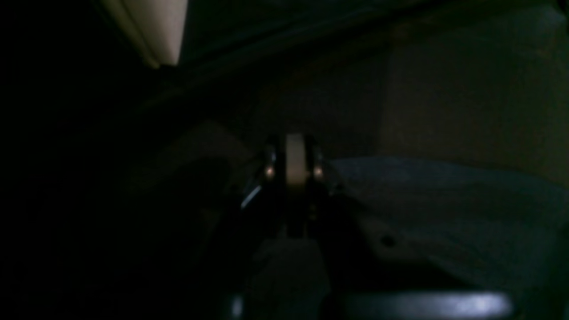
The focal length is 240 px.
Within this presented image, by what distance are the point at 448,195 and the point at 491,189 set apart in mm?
51

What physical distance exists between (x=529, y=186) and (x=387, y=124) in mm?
174

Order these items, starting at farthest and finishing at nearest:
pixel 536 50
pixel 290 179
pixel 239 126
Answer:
pixel 536 50
pixel 239 126
pixel 290 179

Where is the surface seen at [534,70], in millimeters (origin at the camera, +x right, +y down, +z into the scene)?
(268, -101, 258)

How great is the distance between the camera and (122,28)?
12.2 centimetres

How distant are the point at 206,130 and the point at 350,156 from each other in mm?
119

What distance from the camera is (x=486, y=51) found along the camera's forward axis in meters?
0.244

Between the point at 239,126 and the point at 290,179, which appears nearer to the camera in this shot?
the point at 290,179

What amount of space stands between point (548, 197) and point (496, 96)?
0.402ft

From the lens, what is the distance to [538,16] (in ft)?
0.866

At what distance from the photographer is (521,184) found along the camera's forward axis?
0.244 metres

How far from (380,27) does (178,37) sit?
17.0 centimetres

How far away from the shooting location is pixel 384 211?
0.696ft

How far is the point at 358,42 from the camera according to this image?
21.2 centimetres

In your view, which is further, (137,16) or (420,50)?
(420,50)

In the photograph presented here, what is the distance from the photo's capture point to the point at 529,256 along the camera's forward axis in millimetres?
239

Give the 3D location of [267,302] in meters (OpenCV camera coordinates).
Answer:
(-0.016, 0.108, 0.184)

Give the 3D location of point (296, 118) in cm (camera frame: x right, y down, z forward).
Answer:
(0.7, -3.6, 19.8)

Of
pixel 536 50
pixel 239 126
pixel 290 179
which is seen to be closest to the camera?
pixel 290 179

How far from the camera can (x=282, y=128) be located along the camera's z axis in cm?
19.6

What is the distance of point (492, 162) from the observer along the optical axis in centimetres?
23.8

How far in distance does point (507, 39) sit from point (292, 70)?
0.790ft
